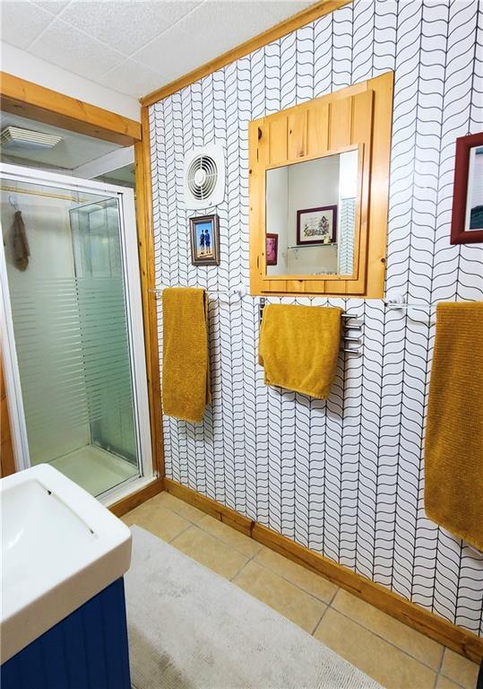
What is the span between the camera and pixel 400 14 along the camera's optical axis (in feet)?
3.81

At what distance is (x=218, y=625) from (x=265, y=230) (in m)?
1.63

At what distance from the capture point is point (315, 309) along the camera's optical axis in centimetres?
143

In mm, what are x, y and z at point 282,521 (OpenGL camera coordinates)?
(204, -878, -1786)

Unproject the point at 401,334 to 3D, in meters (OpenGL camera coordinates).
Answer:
(0.58, 0.04, -1.30)

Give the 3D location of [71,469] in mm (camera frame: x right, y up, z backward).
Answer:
(-1024, -752, -2166)

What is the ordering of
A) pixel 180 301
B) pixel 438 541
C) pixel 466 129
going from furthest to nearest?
1. pixel 180 301
2. pixel 438 541
3. pixel 466 129

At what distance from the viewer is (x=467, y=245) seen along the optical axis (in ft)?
3.71

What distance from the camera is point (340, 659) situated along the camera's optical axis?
1297 mm

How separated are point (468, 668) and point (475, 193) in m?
1.61

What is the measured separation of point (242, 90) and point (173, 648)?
2.26m

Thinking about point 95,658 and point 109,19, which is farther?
point 109,19

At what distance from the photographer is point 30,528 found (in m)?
0.93

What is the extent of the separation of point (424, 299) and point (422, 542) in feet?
2.99

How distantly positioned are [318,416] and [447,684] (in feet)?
3.21

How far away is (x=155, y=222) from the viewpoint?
2047 mm

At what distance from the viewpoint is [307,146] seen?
1420 millimetres

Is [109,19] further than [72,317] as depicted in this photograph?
No

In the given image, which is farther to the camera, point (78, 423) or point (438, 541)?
point (78, 423)

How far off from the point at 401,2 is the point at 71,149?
208 cm

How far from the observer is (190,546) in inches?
72.7

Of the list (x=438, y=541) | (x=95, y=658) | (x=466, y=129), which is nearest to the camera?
(x=95, y=658)

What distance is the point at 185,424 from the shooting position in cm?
212
